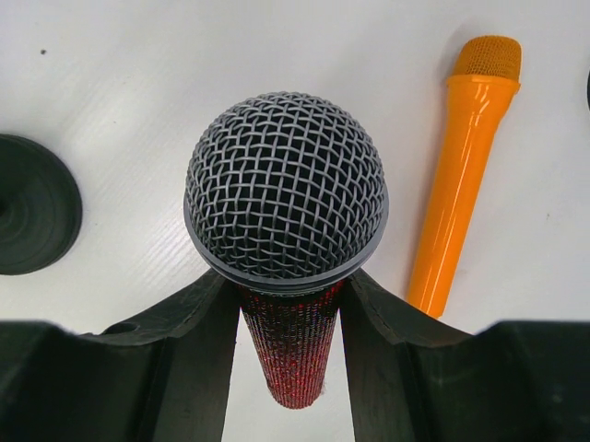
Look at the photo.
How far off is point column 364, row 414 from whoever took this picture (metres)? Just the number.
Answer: 0.093
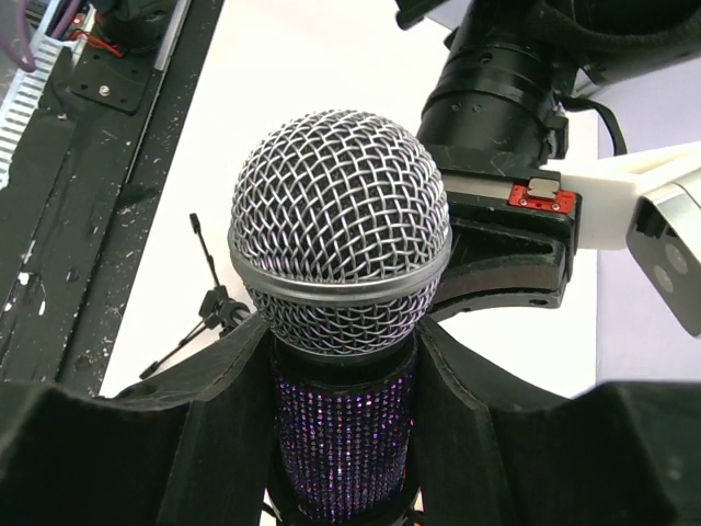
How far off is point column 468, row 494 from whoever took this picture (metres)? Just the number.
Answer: 0.070
